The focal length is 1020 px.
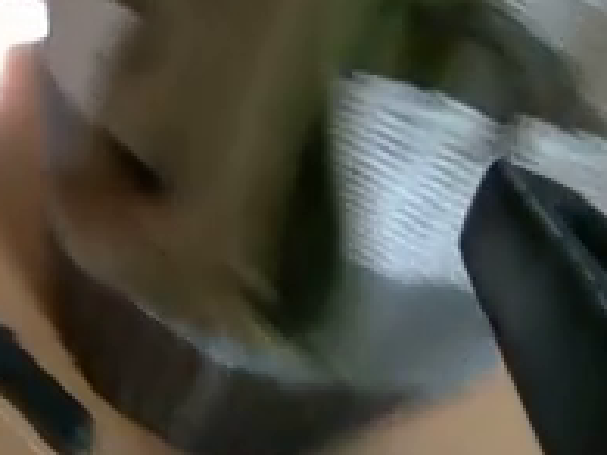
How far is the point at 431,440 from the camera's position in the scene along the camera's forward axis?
101.5 centimetres

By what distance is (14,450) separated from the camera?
86.8 centimetres

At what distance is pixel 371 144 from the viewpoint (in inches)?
24.21

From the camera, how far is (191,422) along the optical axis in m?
0.87

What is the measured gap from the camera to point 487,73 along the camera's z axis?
0.61m

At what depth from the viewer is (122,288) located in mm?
784

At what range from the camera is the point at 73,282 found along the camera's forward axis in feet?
2.88

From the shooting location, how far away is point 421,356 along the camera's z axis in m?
0.79

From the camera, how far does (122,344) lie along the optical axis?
842 mm
